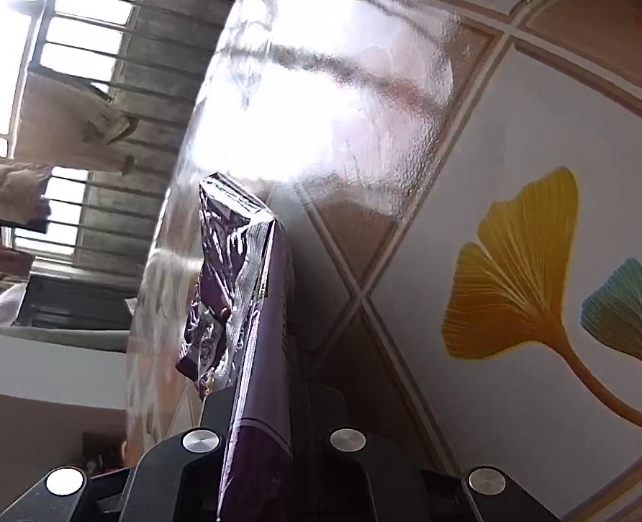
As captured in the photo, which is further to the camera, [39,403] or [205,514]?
[39,403]

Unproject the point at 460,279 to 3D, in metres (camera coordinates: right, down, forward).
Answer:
(0.036, 0.005, 0.110)

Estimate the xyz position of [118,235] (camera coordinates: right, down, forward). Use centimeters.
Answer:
(-123.4, -15.4, 250.2)

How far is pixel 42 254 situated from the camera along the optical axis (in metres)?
2.39

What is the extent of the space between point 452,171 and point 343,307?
64mm

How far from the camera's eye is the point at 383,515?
64mm

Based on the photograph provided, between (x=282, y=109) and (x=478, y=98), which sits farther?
(x=282, y=109)

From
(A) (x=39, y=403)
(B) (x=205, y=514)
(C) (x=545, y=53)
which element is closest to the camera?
(B) (x=205, y=514)

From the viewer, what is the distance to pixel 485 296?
0.10 meters

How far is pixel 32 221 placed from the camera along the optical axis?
1.72 meters

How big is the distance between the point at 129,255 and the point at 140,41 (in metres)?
1.33

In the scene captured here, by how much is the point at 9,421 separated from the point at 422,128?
1.67 m

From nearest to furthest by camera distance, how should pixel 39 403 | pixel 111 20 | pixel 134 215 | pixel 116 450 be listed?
pixel 39 403
pixel 116 450
pixel 111 20
pixel 134 215

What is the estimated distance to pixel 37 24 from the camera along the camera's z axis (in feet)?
5.38

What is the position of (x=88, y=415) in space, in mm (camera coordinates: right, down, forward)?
(-799, 551, 1321)

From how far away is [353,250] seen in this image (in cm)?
15.6

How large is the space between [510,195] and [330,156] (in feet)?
0.30

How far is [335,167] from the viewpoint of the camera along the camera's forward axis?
17.3 cm

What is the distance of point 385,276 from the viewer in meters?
0.14

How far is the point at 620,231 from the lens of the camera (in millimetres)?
73

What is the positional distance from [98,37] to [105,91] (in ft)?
1.00

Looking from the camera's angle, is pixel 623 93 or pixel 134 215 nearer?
pixel 623 93
